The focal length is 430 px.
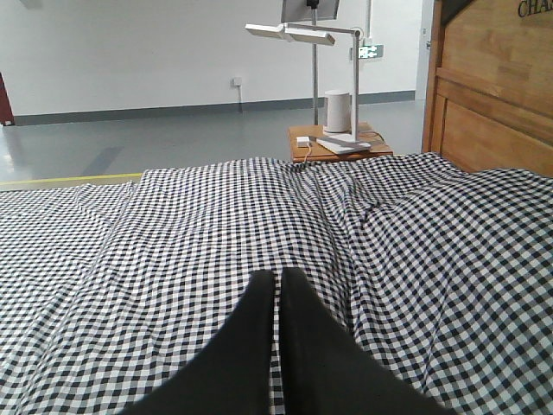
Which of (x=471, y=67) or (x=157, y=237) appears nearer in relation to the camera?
(x=157, y=237)

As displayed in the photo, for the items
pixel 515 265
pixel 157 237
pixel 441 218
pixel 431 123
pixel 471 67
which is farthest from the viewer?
pixel 431 123

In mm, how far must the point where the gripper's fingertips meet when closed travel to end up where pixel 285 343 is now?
17

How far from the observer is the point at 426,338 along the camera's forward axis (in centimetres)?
69.0

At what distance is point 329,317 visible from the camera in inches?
3.54

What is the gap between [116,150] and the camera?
378.8 cm

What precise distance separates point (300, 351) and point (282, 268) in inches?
29.08

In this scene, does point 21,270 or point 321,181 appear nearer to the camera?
point 21,270

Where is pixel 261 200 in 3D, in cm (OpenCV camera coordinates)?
(-4.1, 1.6, 112.2)

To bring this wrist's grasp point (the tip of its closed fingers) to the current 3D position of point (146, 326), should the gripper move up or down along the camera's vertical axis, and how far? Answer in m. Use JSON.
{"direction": "down", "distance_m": 0.185}

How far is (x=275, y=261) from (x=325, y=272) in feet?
0.32

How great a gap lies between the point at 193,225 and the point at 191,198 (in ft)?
0.57

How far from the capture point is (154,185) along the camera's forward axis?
1335mm

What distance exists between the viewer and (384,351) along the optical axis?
2.263ft

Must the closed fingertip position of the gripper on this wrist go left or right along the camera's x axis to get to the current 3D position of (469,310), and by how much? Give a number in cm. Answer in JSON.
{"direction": "right", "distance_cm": 30.0}

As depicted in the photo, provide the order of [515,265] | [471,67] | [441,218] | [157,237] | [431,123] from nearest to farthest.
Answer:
[515,265] → [441,218] → [157,237] → [471,67] → [431,123]

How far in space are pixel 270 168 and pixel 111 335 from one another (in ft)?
2.56

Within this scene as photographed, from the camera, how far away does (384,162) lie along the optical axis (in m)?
1.49

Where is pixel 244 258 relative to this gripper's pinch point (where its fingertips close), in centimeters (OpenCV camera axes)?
(-6.4, 9.9, 73.8)

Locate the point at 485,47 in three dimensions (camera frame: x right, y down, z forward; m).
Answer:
(0.538, -0.380, 1.119)

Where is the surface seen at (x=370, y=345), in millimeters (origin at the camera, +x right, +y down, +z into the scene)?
(151, 246, 700)

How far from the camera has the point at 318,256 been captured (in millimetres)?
868

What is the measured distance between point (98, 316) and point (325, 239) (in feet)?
1.56

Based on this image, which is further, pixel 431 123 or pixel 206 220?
pixel 431 123

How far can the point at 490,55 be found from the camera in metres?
1.10

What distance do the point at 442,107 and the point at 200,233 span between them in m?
0.96

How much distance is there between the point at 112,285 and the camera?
82.0cm
